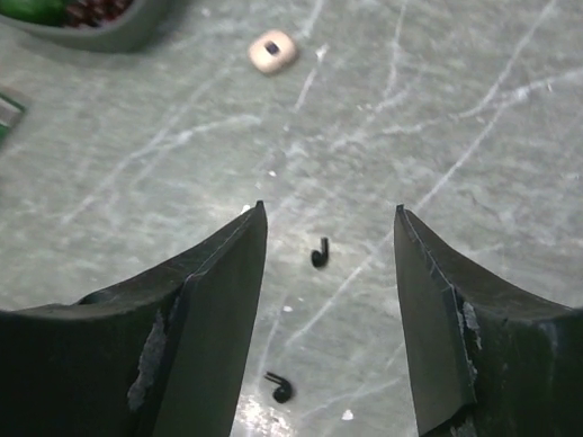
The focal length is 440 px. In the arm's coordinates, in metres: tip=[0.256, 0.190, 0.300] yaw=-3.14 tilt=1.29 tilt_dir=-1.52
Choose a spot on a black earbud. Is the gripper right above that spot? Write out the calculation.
Black earbud: pixel (284, 392)
Where the gripper would land: (390, 308)
Gap right in the picture: about -0.097 m
Gap up in the picture: about -0.072 m
Picture right, in the arm's axes = (cos(yaw), sin(yaw)) = (cos(-3.14), sin(-3.14)) = (-1.000, -0.002)
Picture up, in the arm's axes = (-sin(yaw), cos(yaw)) = (0.002, -1.000)
Move = gap right * picture right + gap up * picture up = -0.097 * (-1.000, -0.002) + (-0.072) * (0.002, -1.000) = (0.097, 0.072) m
New position = tip + move = (0.256, 0.190) + (0.097, 0.072) = (0.353, 0.262) m
Distance to move = sqrt(0.097^2 + 0.072^2) = 0.121 m
Lined up (within 0.02 m)? 0.121 >= 0.02, so no
